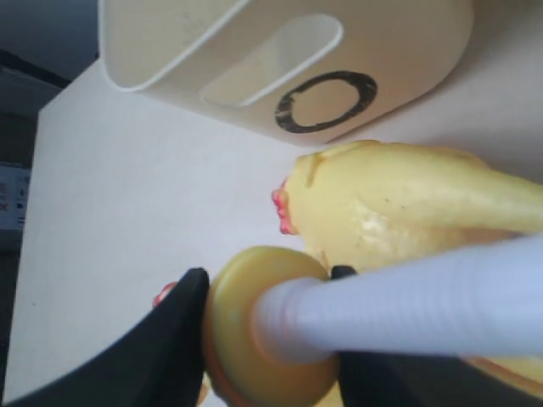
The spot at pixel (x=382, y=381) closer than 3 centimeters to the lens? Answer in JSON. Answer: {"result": false}
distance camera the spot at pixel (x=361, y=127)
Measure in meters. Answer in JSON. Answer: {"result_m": 0.285}
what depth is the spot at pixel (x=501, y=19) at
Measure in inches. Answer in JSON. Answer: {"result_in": 9.2}
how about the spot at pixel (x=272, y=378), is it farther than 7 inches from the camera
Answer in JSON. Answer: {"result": false}
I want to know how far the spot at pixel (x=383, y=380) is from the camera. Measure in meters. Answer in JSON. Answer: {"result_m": 0.068}
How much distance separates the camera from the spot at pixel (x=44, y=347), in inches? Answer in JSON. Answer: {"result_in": 22.0}
